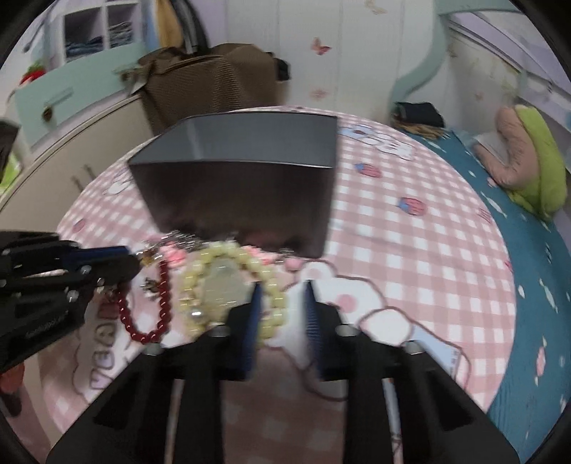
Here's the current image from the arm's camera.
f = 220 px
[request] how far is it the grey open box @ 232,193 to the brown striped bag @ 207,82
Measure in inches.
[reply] 31.8
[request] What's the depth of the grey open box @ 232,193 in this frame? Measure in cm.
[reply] 12.1
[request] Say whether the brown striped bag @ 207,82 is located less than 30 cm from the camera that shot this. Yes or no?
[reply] no
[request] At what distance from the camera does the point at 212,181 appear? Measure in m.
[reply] 0.118
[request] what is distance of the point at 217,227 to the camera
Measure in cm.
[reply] 14.6
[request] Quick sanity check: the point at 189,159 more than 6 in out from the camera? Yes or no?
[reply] no
